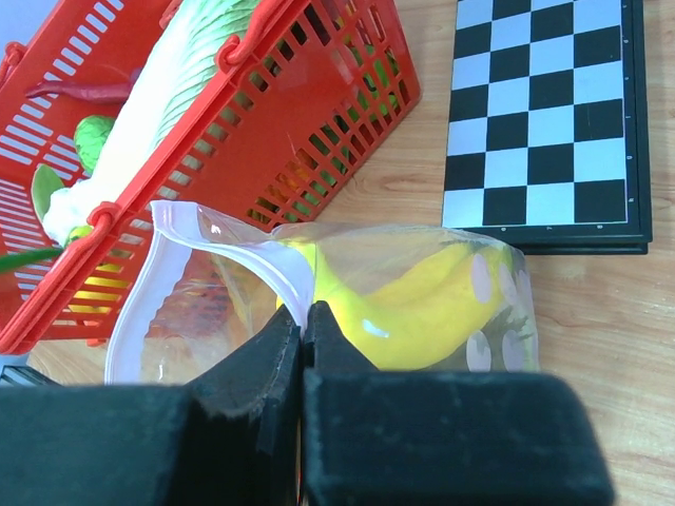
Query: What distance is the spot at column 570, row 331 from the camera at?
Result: 37.5cm
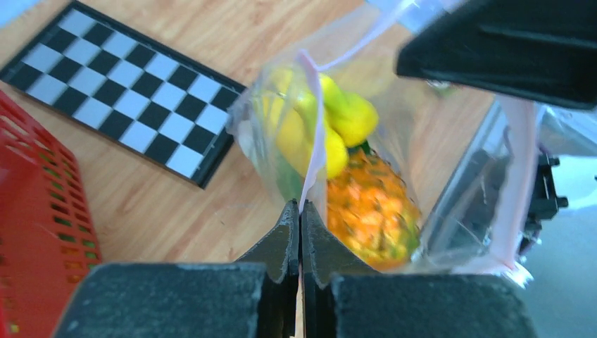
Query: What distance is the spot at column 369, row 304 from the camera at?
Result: 3.2cm
